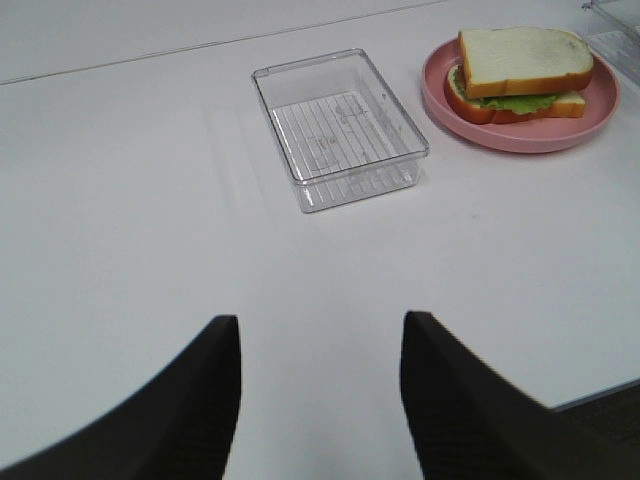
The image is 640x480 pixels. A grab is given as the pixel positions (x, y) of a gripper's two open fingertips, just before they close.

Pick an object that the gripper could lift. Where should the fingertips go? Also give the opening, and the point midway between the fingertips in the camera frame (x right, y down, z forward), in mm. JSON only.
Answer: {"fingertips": [[251, 143], [295, 134]], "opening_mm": 48, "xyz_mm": [-48, -85, 527]}

